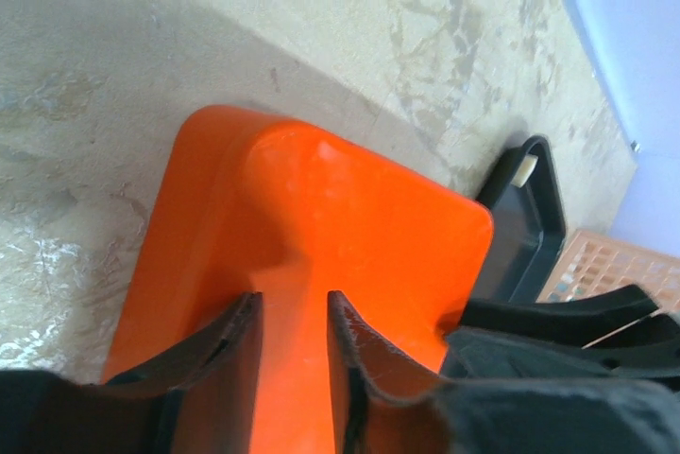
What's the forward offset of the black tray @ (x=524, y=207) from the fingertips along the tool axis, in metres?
approximately 0.243 metres
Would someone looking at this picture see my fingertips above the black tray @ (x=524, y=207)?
no
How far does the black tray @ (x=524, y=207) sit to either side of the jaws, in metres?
right: 0.243 metres
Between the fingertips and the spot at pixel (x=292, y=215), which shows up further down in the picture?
the fingertips
